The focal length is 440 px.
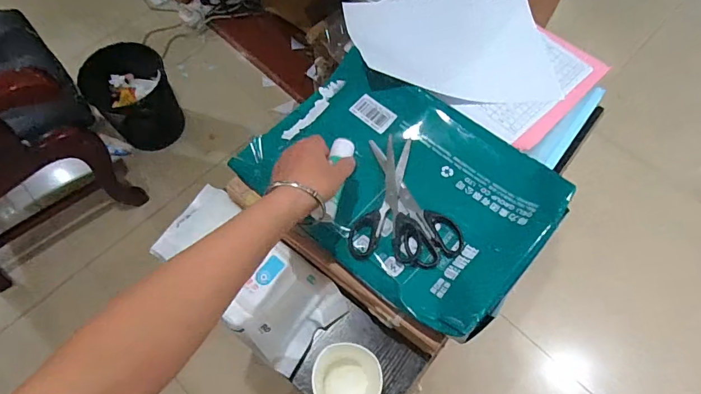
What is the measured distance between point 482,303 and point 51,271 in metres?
1.81

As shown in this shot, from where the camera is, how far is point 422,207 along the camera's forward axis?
51.6 cm

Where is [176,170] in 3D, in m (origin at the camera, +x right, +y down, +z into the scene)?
(-0.688, -0.103, 1.725)

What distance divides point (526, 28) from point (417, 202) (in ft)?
1.24

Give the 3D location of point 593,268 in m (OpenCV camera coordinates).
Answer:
(0.945, 0.277, 1.693)

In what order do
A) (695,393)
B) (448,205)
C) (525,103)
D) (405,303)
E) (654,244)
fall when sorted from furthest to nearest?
(654,244) > (695,393) > (525,103) > (448,205) > (405,303)

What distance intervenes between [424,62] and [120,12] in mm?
1967

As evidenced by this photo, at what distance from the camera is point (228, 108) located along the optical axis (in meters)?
1.79

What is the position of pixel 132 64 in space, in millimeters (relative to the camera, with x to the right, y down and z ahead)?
(-816, -497, 1630)

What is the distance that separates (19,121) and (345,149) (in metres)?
1.07

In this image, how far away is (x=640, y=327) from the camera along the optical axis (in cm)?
157.8

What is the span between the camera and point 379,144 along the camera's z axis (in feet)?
1.84

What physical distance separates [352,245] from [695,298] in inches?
65.82

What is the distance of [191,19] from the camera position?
2.00m

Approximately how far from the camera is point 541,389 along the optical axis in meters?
1.39

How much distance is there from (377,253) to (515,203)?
17.6 cm

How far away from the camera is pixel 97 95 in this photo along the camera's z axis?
1623 millimetres

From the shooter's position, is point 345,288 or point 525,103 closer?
point 345,288

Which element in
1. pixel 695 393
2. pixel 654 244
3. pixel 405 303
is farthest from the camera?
pixel 654 244

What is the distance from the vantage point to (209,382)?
53.90 inches

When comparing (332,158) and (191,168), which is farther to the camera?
(191,168)

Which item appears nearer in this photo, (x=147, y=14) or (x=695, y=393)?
(x=695, y=393)

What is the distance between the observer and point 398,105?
0.58m
